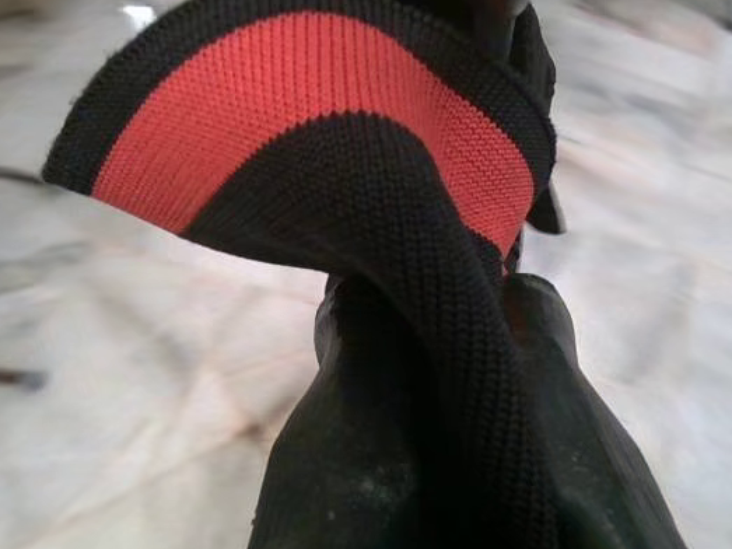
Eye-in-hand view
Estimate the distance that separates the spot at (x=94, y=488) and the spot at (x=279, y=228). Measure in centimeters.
Roughly 85.8 centimeters in a straight line.
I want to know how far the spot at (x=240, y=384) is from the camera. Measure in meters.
Its depth is about 0.813 meters.
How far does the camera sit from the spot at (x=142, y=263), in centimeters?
I'd estimate 92.8 centimeters.
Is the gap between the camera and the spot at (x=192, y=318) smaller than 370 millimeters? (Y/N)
N
